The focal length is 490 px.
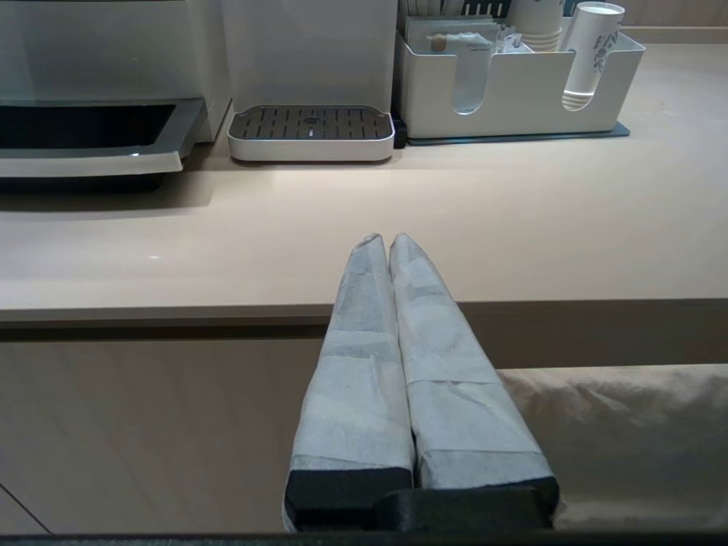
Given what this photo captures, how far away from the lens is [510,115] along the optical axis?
1.984 ft

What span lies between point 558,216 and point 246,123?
35.6 centimetres

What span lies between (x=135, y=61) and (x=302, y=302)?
330mm

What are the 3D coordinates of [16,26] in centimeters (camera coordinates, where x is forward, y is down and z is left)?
(47.1, -24.2, 34.1)

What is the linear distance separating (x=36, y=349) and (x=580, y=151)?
2.014 ft

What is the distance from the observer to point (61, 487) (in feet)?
1.864

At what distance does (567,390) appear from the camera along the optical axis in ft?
2.409

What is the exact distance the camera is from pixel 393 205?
0.503 meters

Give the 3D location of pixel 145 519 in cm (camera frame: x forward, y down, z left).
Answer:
(63.4, 32.6, 29.0)

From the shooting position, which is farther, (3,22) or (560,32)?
(560,32)

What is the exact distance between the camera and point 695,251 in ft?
1.535

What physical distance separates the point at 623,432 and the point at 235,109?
2.344 feet

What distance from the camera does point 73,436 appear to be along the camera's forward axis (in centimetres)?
49.3

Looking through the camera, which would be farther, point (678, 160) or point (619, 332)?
point (678, 160)

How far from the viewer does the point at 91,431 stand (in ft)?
1.600

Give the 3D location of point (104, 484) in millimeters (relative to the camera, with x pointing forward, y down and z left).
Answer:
(567, 251, 308)

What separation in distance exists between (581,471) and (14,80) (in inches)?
35.85

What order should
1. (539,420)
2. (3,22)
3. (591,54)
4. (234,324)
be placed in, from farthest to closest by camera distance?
(539,420)
(591,54)
(3,22)
(234,324)

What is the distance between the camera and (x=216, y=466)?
1.800 ft

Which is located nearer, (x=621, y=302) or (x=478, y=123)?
(x=621, y=302)

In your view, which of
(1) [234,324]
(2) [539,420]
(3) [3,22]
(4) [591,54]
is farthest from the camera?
(2) [539,420]

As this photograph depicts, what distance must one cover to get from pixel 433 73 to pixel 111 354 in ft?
1.438

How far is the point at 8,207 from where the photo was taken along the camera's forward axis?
479mm
